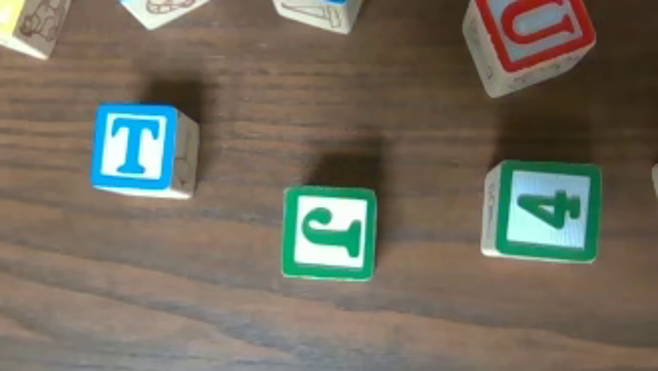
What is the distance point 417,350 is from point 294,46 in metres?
0.12

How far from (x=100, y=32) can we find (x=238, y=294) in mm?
121

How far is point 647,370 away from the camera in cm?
23.1

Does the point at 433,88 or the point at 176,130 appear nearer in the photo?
the point at 176,130

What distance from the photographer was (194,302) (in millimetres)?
246

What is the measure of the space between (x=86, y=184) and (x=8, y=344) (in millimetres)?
74

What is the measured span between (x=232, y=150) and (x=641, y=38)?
150 millimetres

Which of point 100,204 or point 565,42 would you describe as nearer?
point 565,42

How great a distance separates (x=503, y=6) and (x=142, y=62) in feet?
0.45

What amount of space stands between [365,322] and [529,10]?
0.388 feet

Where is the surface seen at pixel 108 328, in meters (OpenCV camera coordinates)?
(-0.088, 0.057, 0.247)

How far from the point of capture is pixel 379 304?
24.0 cm

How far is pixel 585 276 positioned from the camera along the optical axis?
0.24 m

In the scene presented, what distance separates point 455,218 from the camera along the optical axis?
0.793ft

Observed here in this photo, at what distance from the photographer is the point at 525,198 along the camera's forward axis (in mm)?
211

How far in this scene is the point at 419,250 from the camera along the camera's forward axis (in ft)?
0.79

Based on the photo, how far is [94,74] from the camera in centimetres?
25.9

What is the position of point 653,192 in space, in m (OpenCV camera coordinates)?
(0.110, 0.003, 0.238)

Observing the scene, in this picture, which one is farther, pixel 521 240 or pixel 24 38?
pixel 24 38

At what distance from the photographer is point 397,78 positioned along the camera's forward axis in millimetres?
249

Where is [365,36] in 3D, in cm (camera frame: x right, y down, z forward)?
(1.3, -5.6, 25.2)
